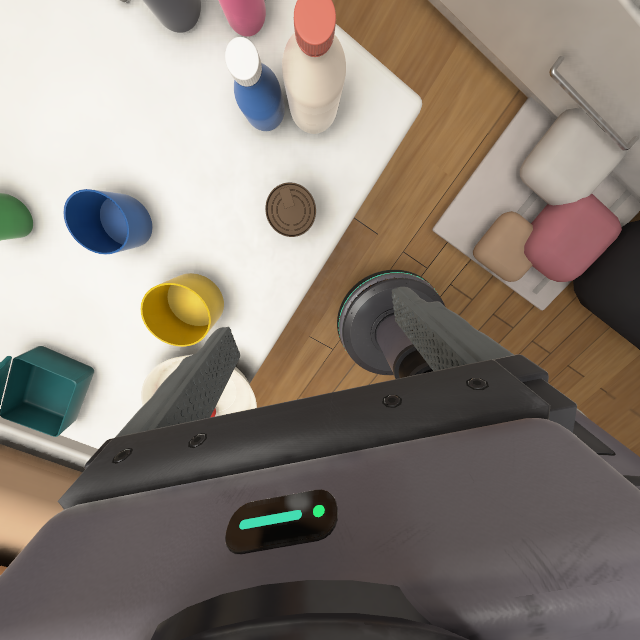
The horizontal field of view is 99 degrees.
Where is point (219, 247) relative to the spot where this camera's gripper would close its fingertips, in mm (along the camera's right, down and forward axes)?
(-170, -129, 286)

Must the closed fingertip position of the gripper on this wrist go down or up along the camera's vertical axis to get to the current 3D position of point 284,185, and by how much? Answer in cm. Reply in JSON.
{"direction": "up", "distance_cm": 17.7}

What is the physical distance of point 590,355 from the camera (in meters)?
1.420

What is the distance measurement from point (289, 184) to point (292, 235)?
0.063 m

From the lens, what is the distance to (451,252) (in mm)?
1200

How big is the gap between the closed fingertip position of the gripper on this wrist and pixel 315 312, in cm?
110.4

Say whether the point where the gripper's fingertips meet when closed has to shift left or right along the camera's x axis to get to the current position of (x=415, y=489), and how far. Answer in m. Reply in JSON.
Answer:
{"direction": "right", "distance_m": 0.021}

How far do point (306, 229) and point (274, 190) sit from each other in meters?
0.063

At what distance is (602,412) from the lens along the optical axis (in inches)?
61.68

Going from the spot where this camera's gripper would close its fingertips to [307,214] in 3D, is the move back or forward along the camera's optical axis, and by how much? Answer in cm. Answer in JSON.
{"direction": "forward", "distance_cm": 18.0}

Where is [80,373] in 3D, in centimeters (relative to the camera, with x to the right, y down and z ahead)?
(-46.4, 10.4, 52.5)

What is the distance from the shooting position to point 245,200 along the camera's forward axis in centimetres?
44.5

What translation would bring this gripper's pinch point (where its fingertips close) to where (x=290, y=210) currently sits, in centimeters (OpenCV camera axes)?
(-3.5, -15.0, 17.8)

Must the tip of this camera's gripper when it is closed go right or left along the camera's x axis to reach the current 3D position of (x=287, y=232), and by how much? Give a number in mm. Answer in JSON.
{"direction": "left", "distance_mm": 40}

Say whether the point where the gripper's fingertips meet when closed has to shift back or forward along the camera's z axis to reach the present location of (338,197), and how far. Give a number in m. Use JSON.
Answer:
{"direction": "forward", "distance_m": 0.261}

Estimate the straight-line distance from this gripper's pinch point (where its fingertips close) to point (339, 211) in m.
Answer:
0.329

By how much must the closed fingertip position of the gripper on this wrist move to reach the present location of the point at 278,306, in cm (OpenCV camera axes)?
(-7.4, -2.8, 32.9)

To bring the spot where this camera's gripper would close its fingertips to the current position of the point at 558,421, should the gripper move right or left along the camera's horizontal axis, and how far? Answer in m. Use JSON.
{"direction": "right", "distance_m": 0.065}

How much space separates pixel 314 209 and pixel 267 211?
0.207 ft

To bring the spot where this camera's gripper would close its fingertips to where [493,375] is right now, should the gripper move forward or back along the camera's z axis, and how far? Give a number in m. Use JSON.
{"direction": "back", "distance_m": 0.119}
